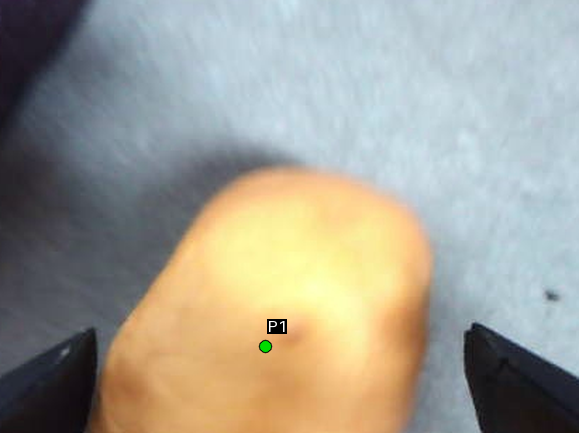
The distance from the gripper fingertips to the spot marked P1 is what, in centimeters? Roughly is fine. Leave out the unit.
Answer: 3
